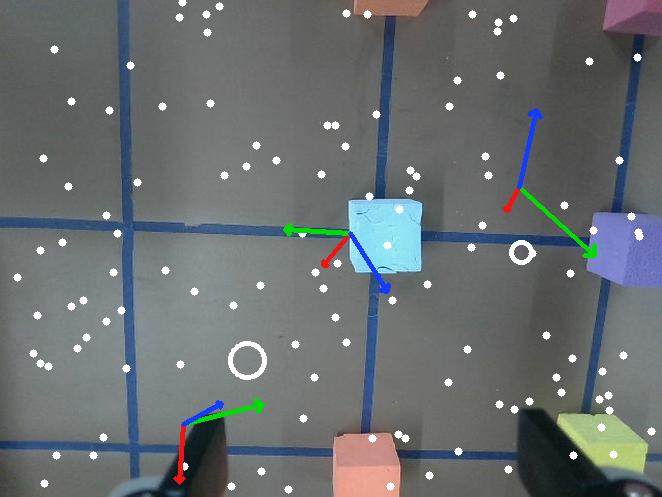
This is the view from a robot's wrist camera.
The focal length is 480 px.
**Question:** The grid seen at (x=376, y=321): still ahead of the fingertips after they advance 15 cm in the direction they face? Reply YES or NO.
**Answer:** YES

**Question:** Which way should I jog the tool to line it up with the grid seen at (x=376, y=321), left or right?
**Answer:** right

